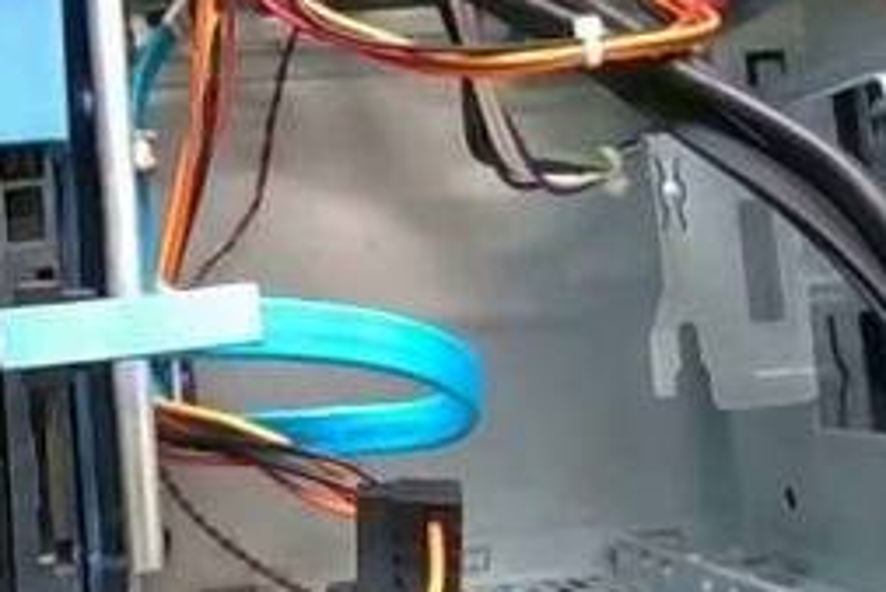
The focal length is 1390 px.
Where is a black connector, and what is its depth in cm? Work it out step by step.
Location: (397, 509)
Opposite edges: (358, 556), (460, 556)
Size in the image = 460 - 358 = 102 px
Physical size: about 1.5 cm
Depth = focal length * physical size / size in the image = 1390 * 1.5 / 102 = 20.4 cm
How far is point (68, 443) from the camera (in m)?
0.195
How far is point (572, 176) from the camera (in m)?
0.321
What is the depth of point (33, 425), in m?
0.192
